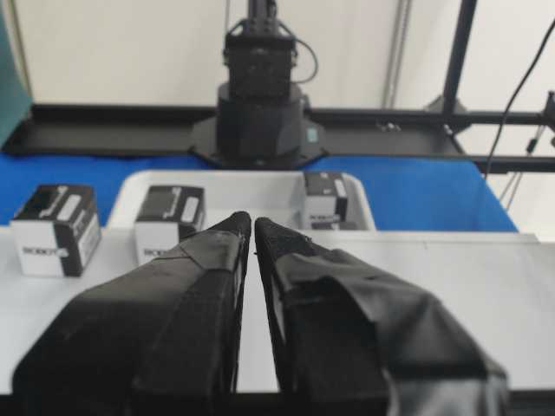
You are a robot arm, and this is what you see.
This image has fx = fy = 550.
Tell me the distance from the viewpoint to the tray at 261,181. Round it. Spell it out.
sixty-two centimetres

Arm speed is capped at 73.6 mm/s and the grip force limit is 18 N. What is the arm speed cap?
The arm speed is capped at 73.6 mm/s.

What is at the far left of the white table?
A black and white box

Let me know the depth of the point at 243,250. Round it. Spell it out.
eleven centimetres

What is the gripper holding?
The gripper isn't holding anything.

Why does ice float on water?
Ice floats because it is less dense than liquid water.

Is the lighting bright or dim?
Fairly bright

